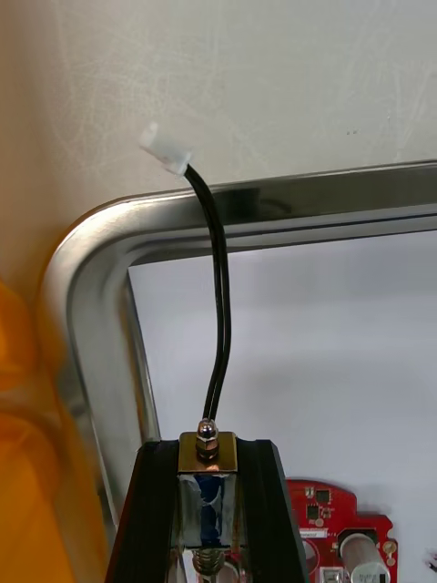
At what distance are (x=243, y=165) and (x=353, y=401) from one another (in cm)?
10.5

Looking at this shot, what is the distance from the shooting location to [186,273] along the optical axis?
5.37 inches

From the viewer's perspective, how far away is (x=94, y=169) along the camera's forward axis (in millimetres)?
130

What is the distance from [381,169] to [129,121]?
85 millimetres

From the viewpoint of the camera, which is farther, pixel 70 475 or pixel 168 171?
pixel 70 475

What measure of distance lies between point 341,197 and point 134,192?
73 millimetres

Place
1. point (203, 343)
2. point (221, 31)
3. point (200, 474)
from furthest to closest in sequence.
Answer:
point (203, 343), point (221, 31), point (200, 474)

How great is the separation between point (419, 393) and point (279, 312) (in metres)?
0.069

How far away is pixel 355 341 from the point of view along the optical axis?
0.142m

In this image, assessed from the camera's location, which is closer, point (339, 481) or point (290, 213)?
point (290, 213)

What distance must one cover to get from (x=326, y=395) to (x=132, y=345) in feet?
0.270

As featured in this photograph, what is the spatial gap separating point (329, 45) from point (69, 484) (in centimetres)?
20.7

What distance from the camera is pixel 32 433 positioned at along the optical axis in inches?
5.98

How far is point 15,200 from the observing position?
0.134 meters

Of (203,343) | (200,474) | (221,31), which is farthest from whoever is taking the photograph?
(203,343)

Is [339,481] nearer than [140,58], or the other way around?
[140,58]

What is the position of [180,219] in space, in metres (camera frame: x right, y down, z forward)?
(-0.008, -0.018, 0.104)

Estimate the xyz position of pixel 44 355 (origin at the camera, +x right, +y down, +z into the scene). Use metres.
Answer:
(-0.055, 0.024, 0.118)

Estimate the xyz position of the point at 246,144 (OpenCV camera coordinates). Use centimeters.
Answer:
(1.3, -4.9, 12.7)

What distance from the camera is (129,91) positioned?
4.87 inches

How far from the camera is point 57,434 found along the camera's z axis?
15.8cm

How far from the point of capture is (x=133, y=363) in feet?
0.469

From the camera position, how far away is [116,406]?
0.134 meters
